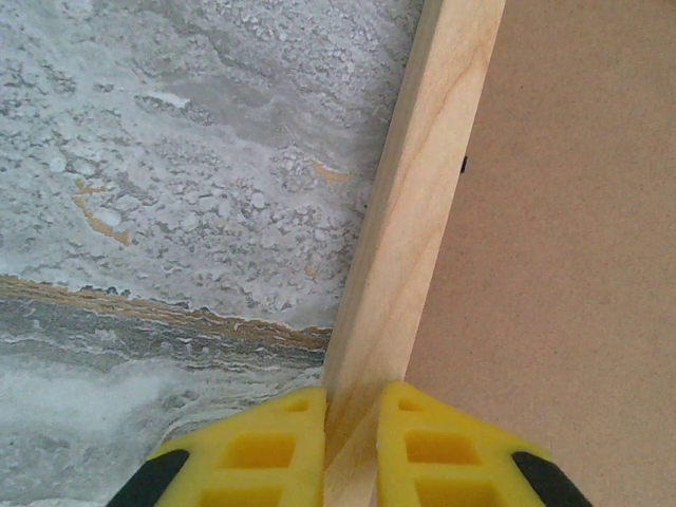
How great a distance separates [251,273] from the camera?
98mm

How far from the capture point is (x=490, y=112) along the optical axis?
10.6cm

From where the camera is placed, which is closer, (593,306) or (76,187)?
(76,187)

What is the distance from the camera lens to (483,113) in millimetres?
106

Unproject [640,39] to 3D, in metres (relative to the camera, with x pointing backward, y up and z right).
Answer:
(-0.118, 0.062, 0.085)

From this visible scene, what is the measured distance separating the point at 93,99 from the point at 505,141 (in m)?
0.098

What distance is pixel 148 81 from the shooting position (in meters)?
0.090

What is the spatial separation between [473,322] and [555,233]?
1.32 inches

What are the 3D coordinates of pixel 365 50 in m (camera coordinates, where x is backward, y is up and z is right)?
(-0.103, 0.051, 0.006)

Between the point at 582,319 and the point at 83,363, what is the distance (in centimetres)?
12.7

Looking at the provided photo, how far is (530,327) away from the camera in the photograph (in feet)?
0.369

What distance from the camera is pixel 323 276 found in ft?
0.336

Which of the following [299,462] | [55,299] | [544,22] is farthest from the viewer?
[544,22]

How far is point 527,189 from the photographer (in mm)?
110

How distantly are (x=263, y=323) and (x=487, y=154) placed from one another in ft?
0.232

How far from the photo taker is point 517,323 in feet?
0.366

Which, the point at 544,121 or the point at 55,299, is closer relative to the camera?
the point at 55,299
